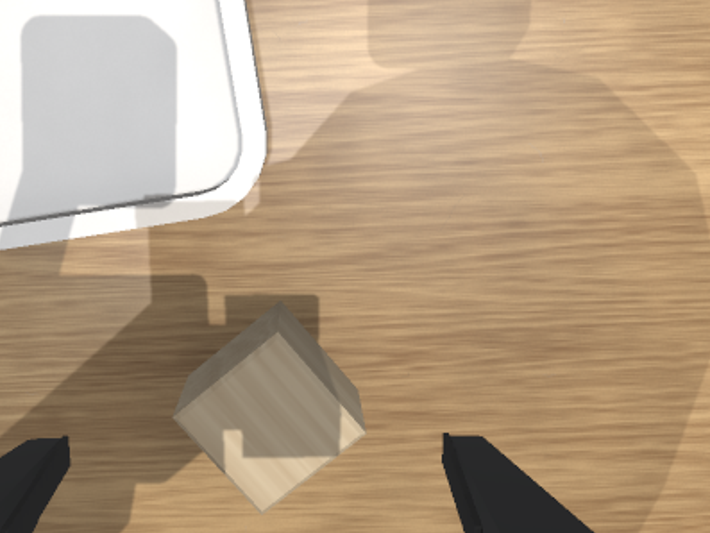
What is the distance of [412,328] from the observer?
29.1 cm

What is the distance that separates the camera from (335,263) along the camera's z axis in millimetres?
285

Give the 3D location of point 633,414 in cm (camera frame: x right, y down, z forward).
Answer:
(9.5, 5.0, 30.2)

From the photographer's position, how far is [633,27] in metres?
0.275

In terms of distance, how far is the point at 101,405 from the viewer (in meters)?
0.290

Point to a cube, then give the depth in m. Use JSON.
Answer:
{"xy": [270, 408], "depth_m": 0.251}

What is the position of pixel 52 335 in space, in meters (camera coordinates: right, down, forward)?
(-0.100, 0.023, 0.284)

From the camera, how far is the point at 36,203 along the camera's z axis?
27.2cm

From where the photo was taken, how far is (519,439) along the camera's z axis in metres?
0.301

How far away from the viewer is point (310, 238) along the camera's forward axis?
11.13 inches

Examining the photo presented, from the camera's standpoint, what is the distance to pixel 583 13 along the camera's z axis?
273 mm
